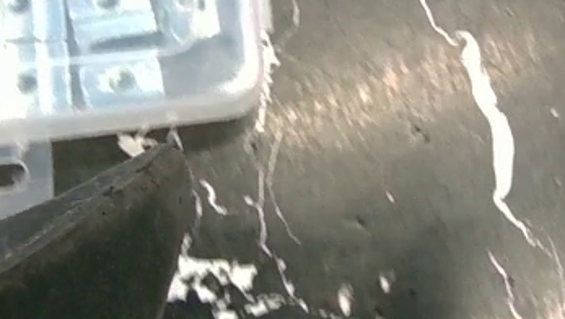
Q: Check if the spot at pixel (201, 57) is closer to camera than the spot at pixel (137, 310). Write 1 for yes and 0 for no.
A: 0
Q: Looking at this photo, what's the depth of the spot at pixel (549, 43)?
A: 0.200 m
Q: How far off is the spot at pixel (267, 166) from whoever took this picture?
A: 0.193 m
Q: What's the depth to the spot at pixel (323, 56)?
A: 0.196 m
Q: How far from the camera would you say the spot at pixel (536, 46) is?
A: 0.200 m
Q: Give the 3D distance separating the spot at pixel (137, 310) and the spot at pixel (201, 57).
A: 0.068 m
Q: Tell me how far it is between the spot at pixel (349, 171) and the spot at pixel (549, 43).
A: 0.072 m
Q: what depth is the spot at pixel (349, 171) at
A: 0.194 m
